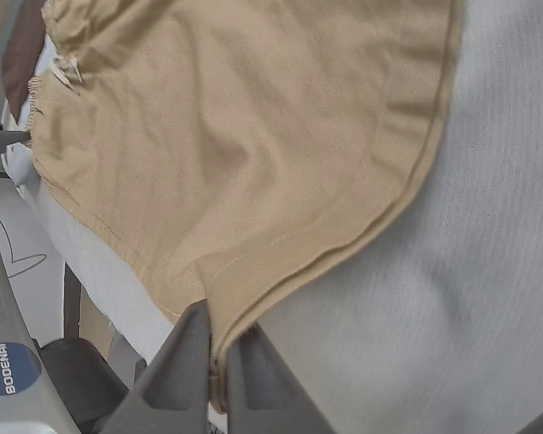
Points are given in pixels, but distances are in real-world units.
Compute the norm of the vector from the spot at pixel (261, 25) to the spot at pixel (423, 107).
It comes to 101 mm.
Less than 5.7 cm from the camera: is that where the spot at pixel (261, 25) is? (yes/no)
No.
